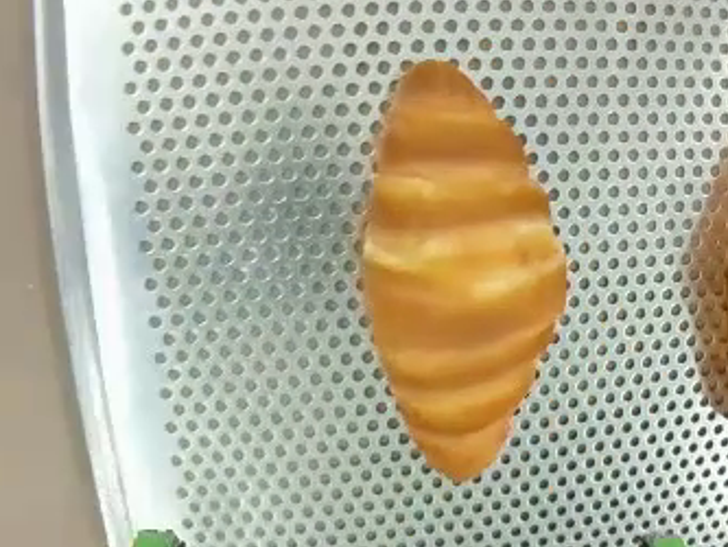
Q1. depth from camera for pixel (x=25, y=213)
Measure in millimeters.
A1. 275 mm

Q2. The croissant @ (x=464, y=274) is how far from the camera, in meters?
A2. 0.244 m

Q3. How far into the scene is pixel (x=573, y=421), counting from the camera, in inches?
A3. 12.2 in

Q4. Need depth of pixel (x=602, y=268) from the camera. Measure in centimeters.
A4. 29.7 cm

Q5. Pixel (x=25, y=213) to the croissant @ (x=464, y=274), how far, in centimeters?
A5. 16.1 cm

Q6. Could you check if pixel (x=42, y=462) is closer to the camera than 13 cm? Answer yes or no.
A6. No

